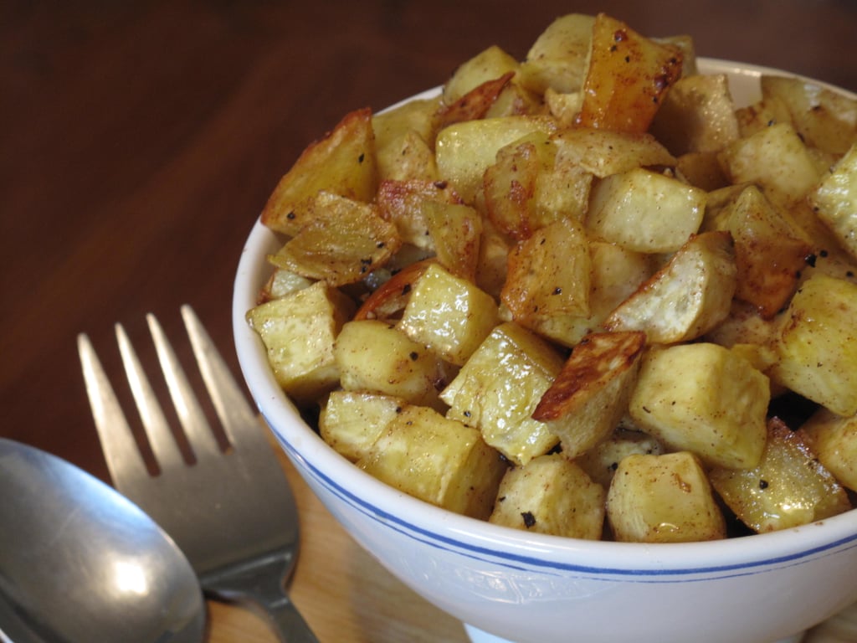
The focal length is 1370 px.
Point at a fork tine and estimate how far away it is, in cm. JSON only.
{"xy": [110, 419], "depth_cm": 30.4}
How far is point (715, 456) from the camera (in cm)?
21.3
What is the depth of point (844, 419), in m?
0.21
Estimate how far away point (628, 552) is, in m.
0.20
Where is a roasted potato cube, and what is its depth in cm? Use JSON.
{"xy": [437, 462], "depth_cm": 21.8}
